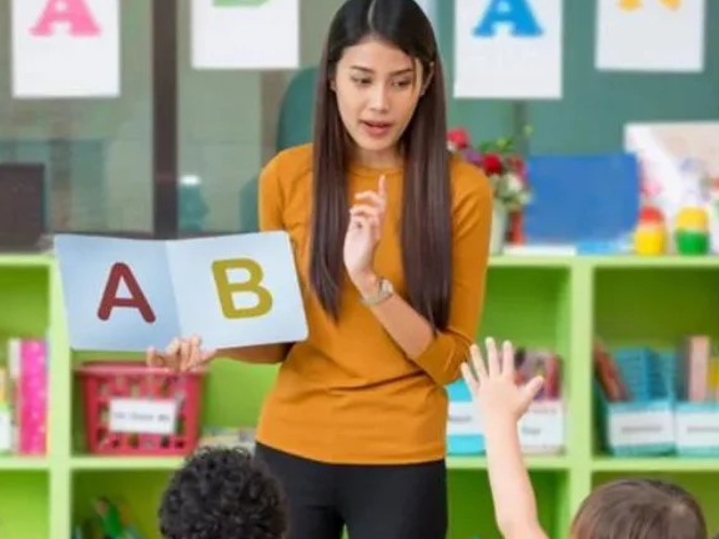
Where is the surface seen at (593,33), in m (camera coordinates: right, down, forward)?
(0.55, -0.56, 7.56)

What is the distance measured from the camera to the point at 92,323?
4.86 m

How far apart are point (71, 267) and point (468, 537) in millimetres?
2938

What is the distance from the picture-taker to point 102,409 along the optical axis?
284 inches

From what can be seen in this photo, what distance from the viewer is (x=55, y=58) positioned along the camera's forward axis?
7373 millimetres

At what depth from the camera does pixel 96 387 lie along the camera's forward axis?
7193 mm

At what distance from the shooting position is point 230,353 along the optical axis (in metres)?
5.01

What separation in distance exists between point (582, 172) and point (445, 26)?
492mm

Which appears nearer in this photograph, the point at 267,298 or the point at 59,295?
the point at 267,298

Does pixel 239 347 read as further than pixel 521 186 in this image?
No

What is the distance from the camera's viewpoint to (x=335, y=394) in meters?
4.89

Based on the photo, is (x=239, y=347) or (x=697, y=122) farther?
(x=697, y=122)

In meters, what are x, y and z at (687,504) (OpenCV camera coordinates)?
(0.40, 0.28, 3.90)

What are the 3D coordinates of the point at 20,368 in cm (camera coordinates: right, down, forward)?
(-75, 22, 714)

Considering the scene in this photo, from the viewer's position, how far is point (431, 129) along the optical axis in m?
4.93

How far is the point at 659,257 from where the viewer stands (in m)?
7.07

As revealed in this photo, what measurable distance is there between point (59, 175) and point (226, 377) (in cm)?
61

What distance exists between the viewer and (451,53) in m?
7.50

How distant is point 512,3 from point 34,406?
4.76 feet

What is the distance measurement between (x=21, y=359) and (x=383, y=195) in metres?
2.45

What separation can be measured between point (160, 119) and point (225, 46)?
0.23 metres
